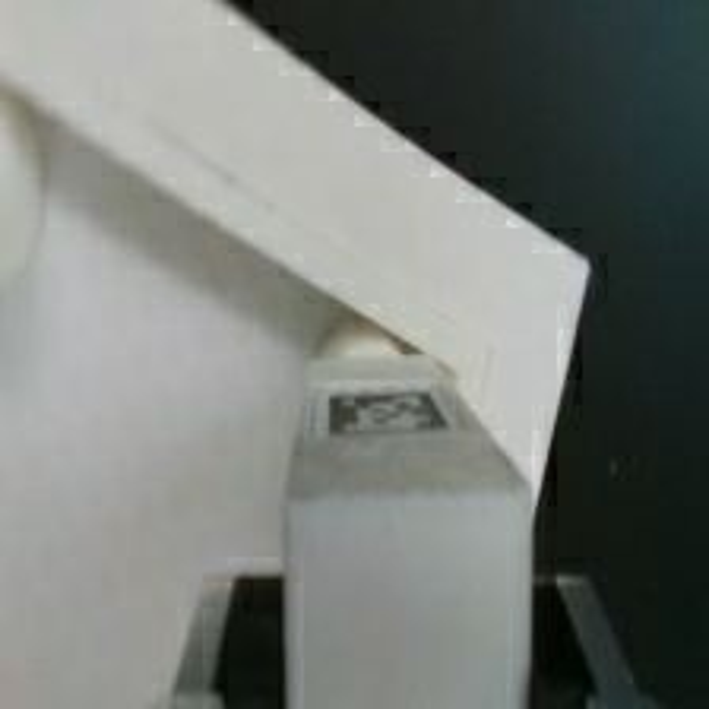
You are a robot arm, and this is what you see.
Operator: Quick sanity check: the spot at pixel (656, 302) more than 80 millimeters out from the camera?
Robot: Yes.
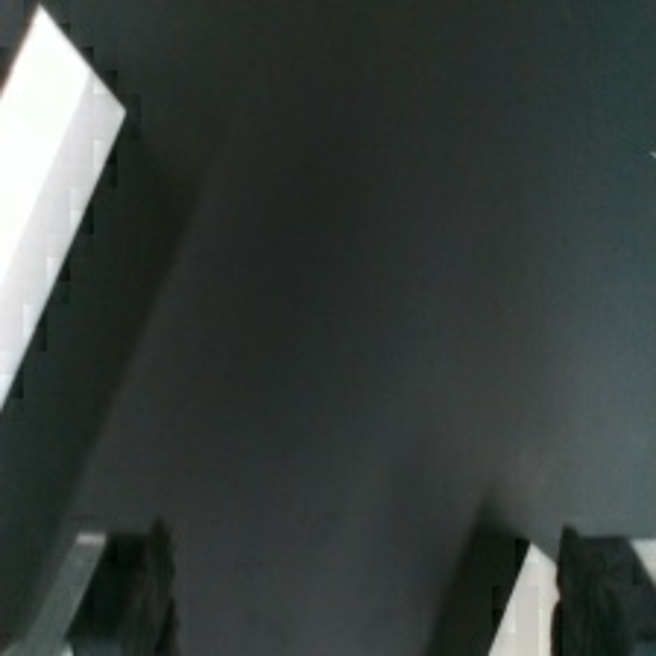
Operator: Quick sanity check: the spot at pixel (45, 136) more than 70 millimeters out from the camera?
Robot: Yes.
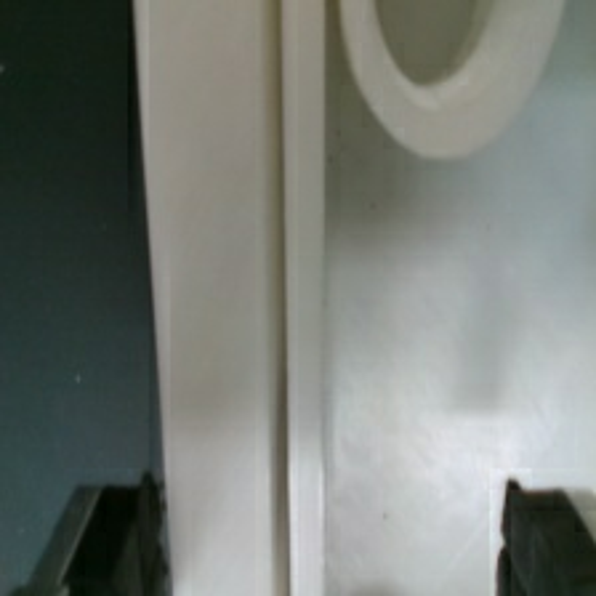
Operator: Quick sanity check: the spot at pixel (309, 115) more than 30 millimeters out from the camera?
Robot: Yes.
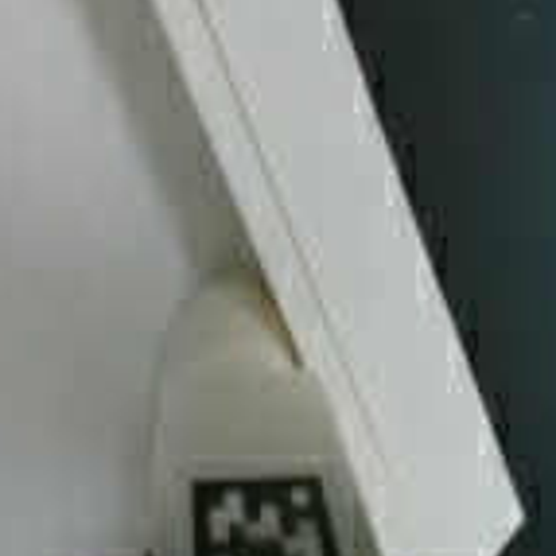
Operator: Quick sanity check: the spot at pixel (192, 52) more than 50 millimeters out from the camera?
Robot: Yes.
